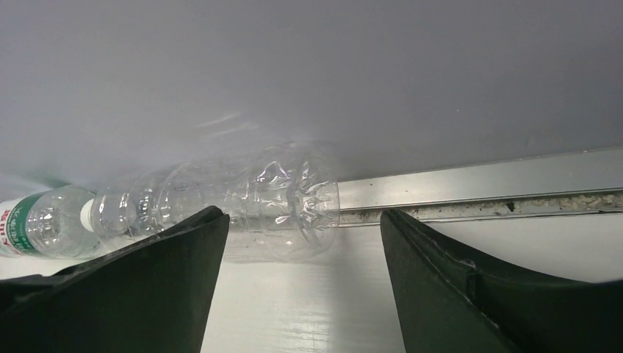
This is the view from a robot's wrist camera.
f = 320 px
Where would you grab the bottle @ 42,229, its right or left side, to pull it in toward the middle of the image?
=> Right
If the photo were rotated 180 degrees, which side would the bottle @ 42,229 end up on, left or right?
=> Right
